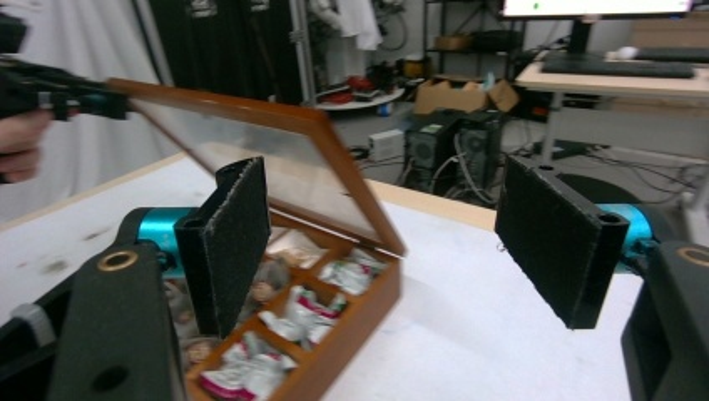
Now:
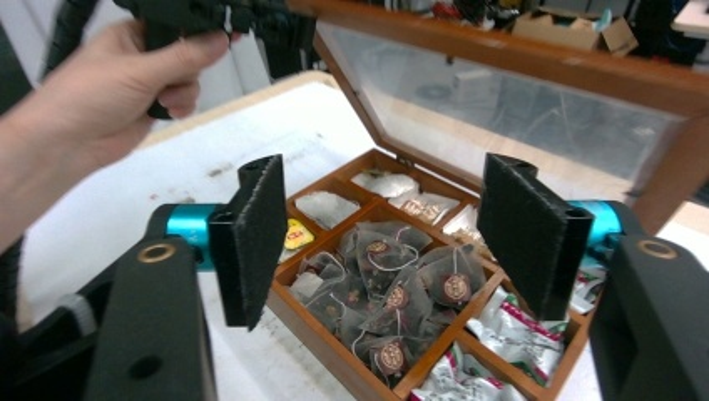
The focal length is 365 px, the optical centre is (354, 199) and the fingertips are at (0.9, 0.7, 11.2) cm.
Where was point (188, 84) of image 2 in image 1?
[23, 152]
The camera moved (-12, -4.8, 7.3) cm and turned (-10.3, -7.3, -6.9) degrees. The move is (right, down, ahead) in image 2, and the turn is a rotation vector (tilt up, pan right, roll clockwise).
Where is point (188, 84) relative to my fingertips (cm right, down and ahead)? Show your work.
Match in image 1: (23, 152)
Lens distortion: small
With the camera's turn undone = (23, 152) rotated by (10.3, 7.3, 6.9) degrees = (98, 56)
Parallax in x = 98 - 188 = -90 px
Pixels from centre = 98 - 354 = -256 px
Depth = (focal length * move right - pixels from centre * move ahead) / parallax = (365 * (-12) - (-256) * 7.3) / (-90) = (-4380 - (-1868.8)) / (-90) = -2511.2 / (-90) = 27.9 cm
Right of the camera: about -12.8 cm
Down from the camera: about -8.9 cm
Offset = (right, down, depth) - fingertips = (-12.8, -8.9, 27.9) - (0.9, 0.7, 11.2) = (-13.7, -9.6, 16.7) cm
Between the fingers? no
